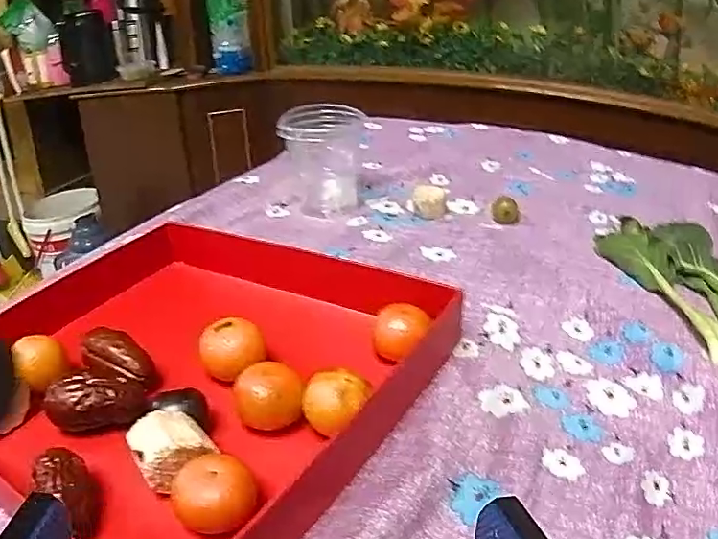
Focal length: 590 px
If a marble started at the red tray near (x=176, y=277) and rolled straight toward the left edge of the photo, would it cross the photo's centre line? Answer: No
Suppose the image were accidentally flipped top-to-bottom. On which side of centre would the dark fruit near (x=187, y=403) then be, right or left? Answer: Left
